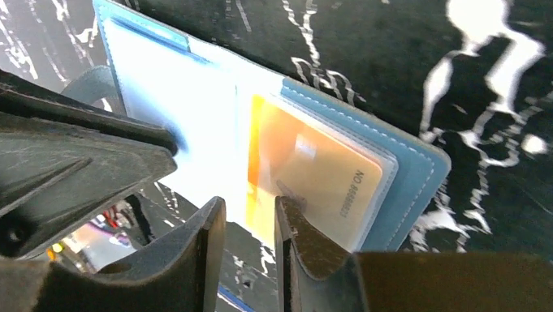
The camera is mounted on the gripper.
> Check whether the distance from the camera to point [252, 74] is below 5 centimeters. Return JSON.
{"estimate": false}
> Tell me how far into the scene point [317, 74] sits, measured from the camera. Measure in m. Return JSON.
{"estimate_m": 0.113}
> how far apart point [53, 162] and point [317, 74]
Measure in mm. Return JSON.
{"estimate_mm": 110}
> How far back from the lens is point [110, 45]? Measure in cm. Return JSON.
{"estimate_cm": 16.7}
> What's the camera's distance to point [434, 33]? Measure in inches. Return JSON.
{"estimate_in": 3.4}
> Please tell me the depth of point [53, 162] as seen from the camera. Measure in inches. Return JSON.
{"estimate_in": 5.5}
